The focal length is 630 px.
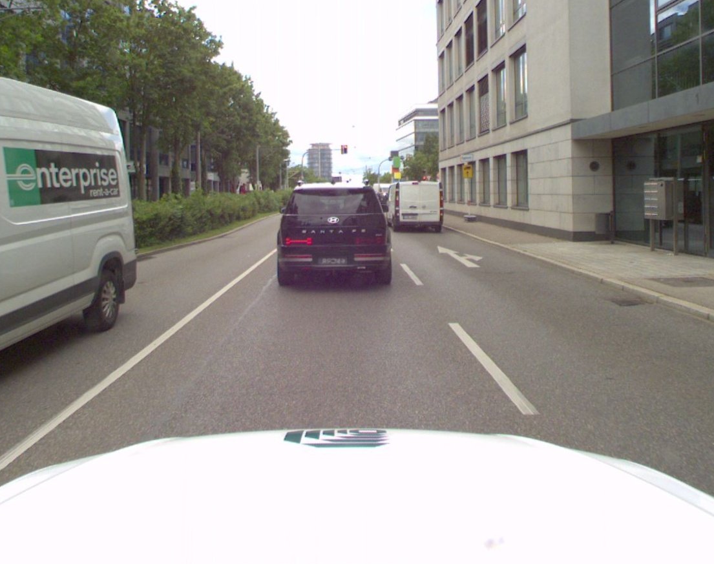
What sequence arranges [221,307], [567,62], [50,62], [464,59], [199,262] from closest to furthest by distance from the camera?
[221,307] → [199,262] → [567,62] → [50,62] → [464,59]

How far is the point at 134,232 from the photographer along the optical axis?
326 inches

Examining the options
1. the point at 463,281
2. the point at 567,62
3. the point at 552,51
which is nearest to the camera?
the point at 463,281

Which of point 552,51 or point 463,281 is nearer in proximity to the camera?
point 463,281

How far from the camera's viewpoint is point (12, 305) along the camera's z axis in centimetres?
530

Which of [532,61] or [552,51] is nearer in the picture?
[552,51]

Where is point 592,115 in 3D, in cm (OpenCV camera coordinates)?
(642, -451, 1700)

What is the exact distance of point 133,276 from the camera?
8.24m

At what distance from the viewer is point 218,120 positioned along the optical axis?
158 ft

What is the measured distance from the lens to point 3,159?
16.9 feet

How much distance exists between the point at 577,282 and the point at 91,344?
7.72 meters

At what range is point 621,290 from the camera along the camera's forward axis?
32.5 feet

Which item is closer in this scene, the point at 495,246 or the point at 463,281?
the point at 463,281

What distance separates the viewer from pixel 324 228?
9128 mm

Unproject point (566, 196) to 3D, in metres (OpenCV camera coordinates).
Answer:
(5.85, -2.43, 17.78)

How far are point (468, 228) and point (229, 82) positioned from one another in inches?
1246

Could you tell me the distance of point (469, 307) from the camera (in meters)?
8.48

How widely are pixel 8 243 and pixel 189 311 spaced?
3.35 m

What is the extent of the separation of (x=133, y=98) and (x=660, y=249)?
85.3ft

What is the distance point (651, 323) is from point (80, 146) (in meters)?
6.76

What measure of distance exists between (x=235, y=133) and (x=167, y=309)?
53179 millimetres

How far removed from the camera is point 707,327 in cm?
732

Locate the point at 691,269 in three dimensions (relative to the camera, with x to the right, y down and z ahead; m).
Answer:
(5.77, -0.26, 11.26)
